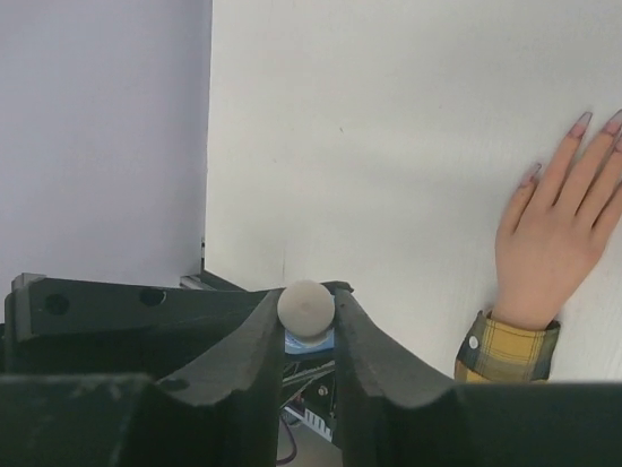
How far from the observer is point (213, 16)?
712mm

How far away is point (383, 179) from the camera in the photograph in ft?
1.713

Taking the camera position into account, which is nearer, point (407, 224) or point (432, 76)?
point (432, 76)

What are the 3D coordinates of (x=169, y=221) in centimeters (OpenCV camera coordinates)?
(-26.8, -2.3, 83.6)

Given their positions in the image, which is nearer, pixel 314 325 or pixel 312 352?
pixel 314 325

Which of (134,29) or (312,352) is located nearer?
(312,352)

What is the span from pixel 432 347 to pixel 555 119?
26.9 centimetres

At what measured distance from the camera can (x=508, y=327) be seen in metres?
0.391

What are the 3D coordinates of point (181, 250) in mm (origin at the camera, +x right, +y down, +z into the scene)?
(-256, 34, 872)

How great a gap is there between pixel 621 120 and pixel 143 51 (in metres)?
0.674

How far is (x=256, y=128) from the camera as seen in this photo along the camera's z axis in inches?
26.32

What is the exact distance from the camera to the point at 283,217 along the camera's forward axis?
0.651m

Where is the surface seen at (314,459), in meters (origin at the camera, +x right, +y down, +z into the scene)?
(0.006, 0.344, 0.659)

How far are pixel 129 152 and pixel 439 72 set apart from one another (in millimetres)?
527

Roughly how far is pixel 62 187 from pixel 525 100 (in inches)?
25.53

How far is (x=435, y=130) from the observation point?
47.0 cm

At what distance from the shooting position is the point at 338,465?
24.58 inches

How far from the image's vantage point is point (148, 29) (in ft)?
2.369

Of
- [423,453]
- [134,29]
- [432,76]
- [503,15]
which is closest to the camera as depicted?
[423,453]

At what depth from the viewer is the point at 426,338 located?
50.5 centimetres

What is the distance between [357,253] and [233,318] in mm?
395

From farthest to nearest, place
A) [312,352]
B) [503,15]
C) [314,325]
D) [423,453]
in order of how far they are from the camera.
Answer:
[503,15] → [312,352] → [314,325] → [423,453]
